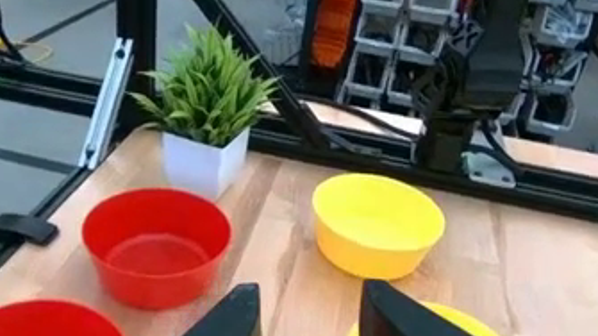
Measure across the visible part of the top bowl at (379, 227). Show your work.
Actual size ≈ 11.0 cm
Edge pixels: (316, 222), (440, 232)
Size in the image = √((440 - 316)² + (232 - 222)²) = 124 px
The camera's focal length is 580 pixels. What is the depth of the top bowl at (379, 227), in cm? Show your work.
Distance from the camera = focal length · actual size / size in the image = 580 · 11.0 / 124 = 51.5 cm
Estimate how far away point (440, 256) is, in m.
0.54
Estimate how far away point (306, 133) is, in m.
0.65
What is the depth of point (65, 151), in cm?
212.5
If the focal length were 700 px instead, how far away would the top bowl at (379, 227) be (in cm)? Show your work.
Distance from the camera = focal length · actual size / size in the image = 700 · 11.0 / 124 = 62.1 cm
